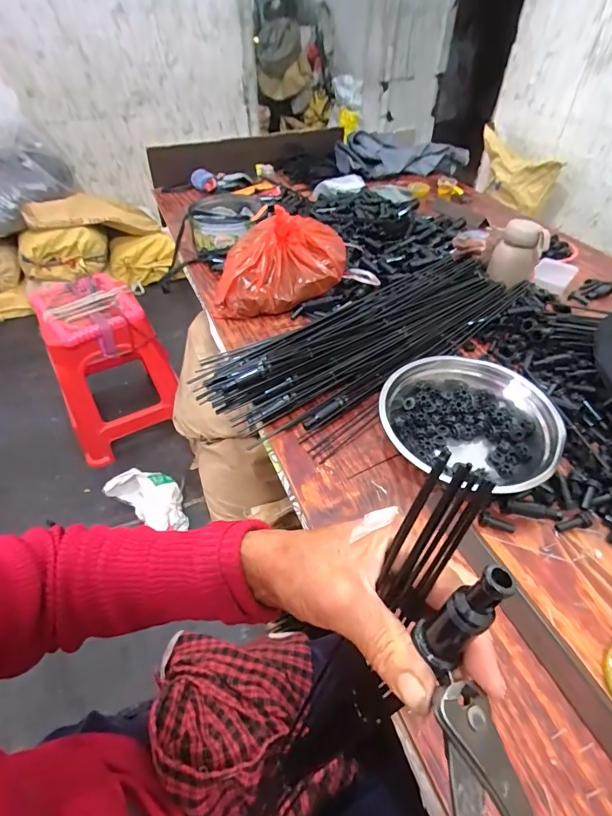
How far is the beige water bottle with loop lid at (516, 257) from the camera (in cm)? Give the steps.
Opposite edges: (511, 219), (511, 287)
Physical span ≈ 12.8 cm
Apparent span = 287 − 219 = 68 px
Focal length ≈ 420 px
Depth = focal length × physical span ÷ apparent span = 420 × 12.8 ÷ 68 = 79.1 cm
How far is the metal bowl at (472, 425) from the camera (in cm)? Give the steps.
Opposite edges: (379, 392), (563, 451)
Physical span ≈ 25.1 cm
Apparent span = √((563 − 379)² + (451 − 392)²) = 193 px
Depth = focal length × physical span ÷ apparent span = 420 × 25.1 ÷ 193 = 54.6 cm
